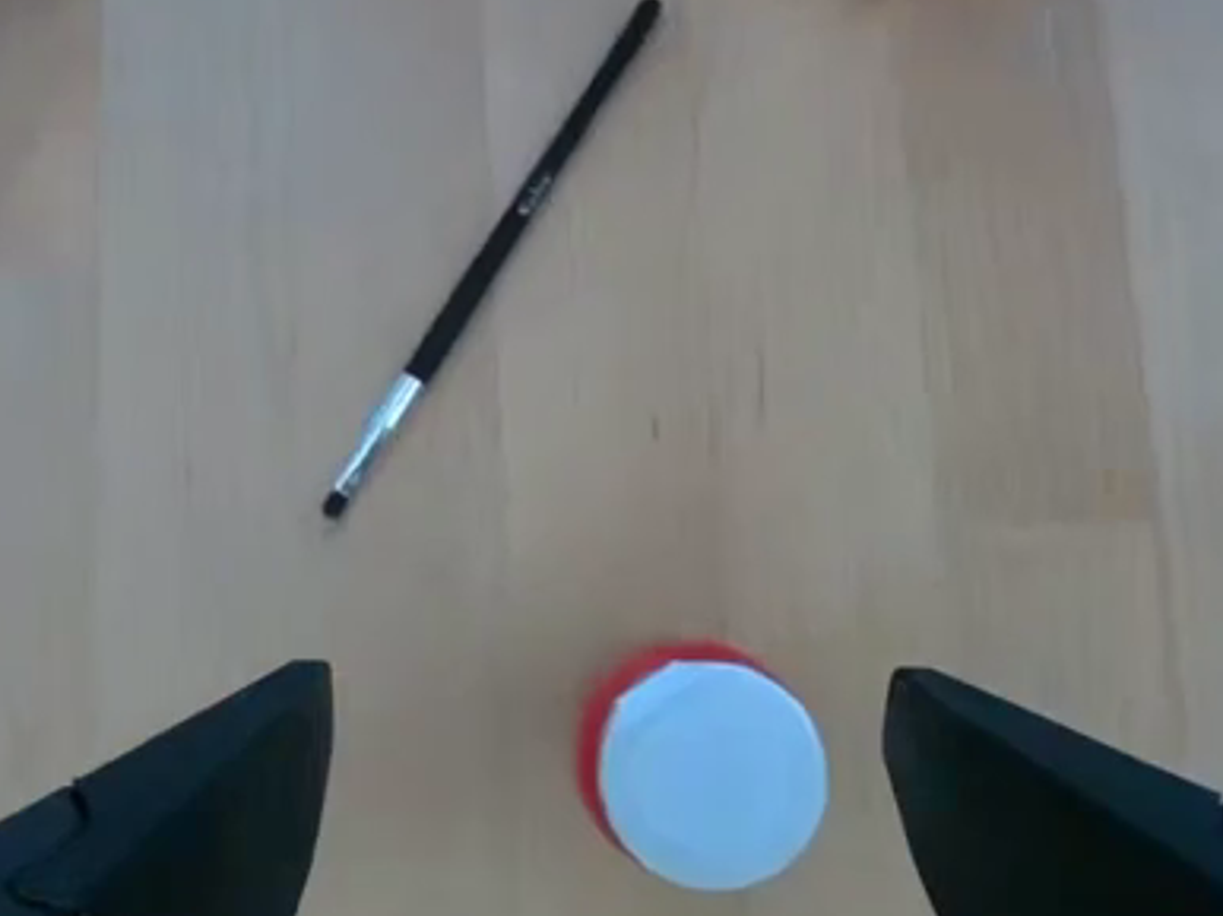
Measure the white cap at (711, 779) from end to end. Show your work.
Real span: about 2.7 cm
Edge pixels: (711, 664), (711, 889)
Span in the image = 889 - 664 = 225 px
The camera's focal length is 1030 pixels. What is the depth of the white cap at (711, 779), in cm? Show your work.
Distance = focal length * real span / span in the image = 1030 * 2.7 / 225 = 12.4 cm
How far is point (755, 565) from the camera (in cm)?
22.2
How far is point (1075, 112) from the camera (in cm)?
23.0
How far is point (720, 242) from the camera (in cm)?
23.1
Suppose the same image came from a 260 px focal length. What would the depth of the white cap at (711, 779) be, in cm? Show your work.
Distance = focal length * real span / span in the image = 260 * 2.7 / 225 = 3.1 cm
